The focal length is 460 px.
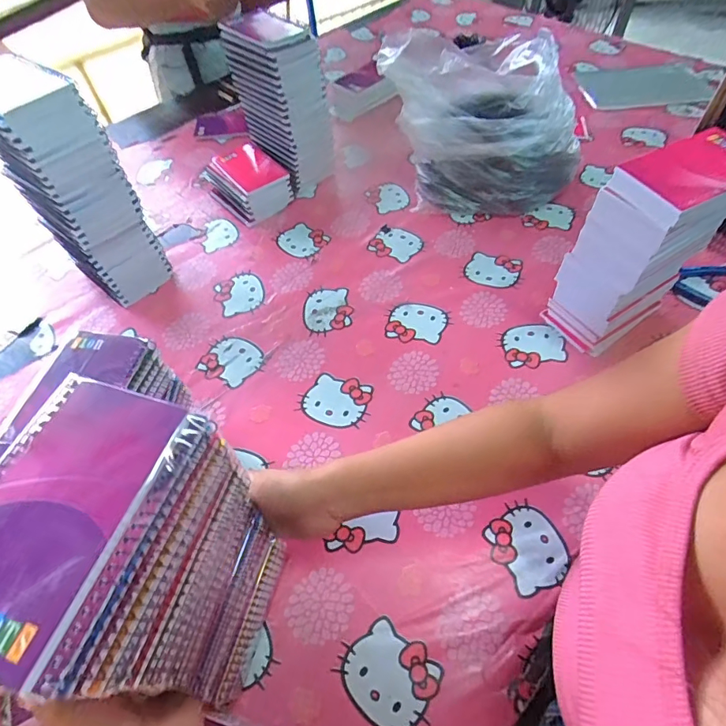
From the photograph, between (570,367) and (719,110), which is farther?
(719,110)

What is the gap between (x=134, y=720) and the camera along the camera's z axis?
0.935 ft

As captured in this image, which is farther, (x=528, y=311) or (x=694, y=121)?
(x=694, y=121)

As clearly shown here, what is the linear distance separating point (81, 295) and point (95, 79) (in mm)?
1100

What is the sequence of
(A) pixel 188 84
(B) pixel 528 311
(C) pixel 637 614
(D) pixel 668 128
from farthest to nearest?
(A) pixel 188 84
(D) pixel 668 128
(B) pixel 528 311
(C) pixel 637 614

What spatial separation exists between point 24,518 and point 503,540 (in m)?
0.413

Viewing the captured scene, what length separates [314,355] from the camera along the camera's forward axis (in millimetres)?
621

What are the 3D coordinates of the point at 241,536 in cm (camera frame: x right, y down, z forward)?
(-9.6, 13.7, 36.0)

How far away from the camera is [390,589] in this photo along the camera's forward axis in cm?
44.9

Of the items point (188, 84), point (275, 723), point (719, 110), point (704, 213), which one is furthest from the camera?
point (188, 84)

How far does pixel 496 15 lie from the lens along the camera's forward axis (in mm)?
1253

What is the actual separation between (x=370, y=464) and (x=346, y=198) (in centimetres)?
59.7

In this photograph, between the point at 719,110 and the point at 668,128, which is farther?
the point at 668,128

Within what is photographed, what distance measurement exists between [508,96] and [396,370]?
0.439m

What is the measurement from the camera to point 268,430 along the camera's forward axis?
0.557m

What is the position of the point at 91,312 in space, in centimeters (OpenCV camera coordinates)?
(-40.6, -7.6, 68.2)

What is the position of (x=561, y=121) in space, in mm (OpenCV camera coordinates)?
(302, -369, 695)

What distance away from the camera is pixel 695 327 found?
0.892 ft

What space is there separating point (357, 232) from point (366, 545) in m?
0.494

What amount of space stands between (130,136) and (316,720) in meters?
1.093

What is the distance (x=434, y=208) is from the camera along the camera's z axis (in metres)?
0.765

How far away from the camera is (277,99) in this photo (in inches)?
27.95

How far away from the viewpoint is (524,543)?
466 millimetres
